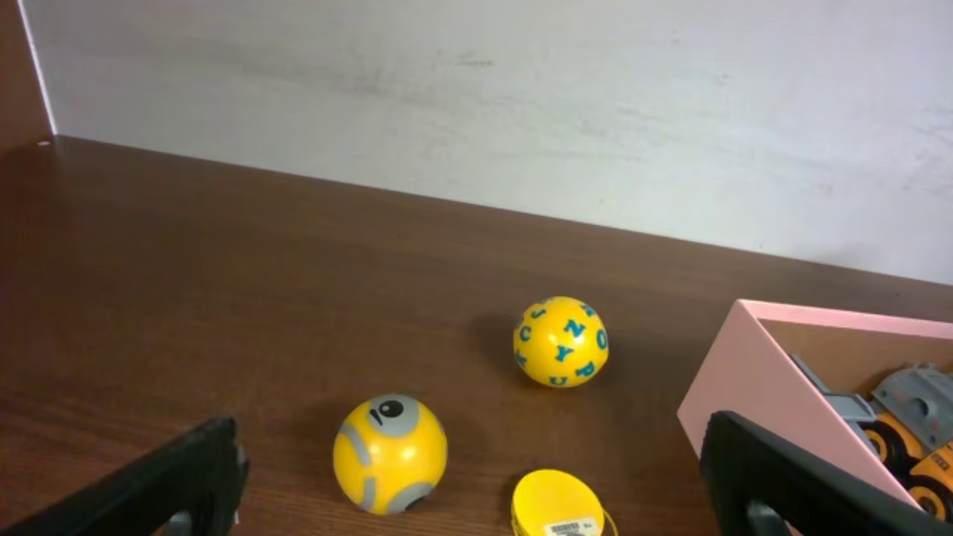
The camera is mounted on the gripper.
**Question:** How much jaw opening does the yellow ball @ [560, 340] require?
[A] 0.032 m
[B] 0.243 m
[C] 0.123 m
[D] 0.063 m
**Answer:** D

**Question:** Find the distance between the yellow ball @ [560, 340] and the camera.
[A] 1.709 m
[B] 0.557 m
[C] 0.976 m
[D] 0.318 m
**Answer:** D

